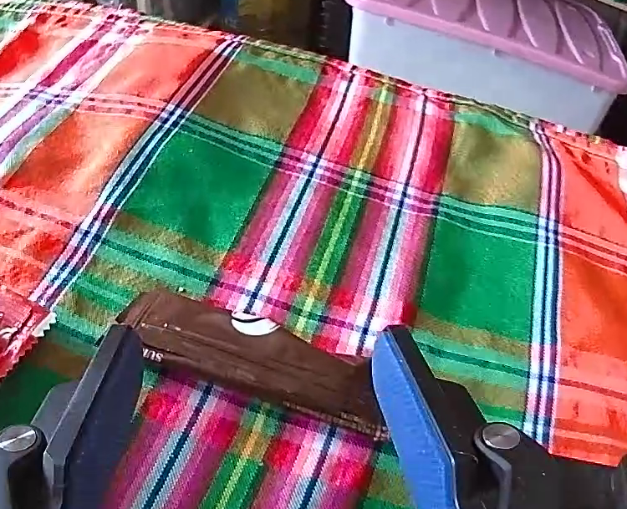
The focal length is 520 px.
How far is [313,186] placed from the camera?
0.634ft

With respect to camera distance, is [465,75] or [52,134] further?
[465,75]

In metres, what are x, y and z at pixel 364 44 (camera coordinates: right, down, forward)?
(0.091, -0.348, 0.811)

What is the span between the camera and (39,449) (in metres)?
0.070

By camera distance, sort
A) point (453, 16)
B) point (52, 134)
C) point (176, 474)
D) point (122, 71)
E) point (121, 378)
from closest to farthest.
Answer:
1. point (121, 378)
2. point (176, 474)
3. point (52, 134)
4. point (122, 71)
5. point (453, 16)

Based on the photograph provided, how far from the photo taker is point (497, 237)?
189mm

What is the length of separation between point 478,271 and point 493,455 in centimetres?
10.9

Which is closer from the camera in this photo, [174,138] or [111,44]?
[174,138]

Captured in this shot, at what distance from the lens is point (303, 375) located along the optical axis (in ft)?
0.462

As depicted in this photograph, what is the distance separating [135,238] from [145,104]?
0.221 ft

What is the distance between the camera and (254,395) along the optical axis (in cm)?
13.9

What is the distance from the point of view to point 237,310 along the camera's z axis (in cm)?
15.7

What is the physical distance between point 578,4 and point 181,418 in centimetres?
113.3

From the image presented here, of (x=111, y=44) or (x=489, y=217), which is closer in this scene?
(x=489, y=217)

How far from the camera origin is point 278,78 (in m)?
0.227

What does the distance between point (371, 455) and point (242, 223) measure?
90 mm

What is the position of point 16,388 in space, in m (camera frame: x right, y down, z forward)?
(-0.085, 0.041, 0.129)

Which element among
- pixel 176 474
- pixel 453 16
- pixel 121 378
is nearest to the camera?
pixel 121 378

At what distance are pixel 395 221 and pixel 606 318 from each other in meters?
0.089

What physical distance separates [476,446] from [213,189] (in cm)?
13.5

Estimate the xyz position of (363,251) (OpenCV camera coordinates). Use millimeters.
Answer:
(17, -1, 178)

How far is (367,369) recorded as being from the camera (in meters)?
0.145

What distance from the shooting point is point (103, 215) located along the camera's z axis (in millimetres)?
169
